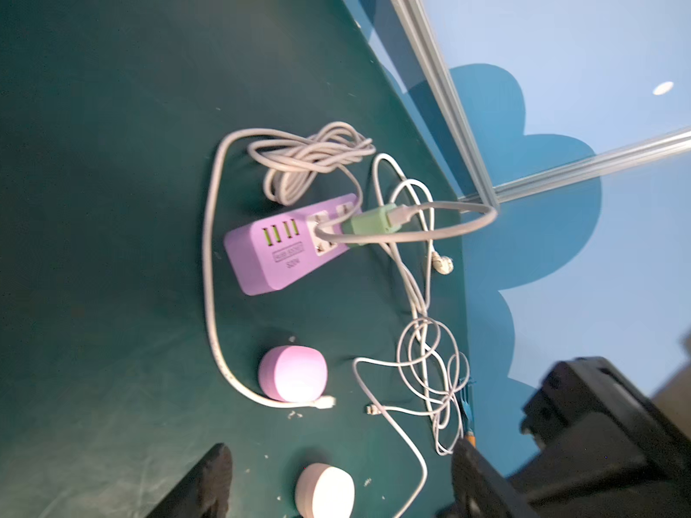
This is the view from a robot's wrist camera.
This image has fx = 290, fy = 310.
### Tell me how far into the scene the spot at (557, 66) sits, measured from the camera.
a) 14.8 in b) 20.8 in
b

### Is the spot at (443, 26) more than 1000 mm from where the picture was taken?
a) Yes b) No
b

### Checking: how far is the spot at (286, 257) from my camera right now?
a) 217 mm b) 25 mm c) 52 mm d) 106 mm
a

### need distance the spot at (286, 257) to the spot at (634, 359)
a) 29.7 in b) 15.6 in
a

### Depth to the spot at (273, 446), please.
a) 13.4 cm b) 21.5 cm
b

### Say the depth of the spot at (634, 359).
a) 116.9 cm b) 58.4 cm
b

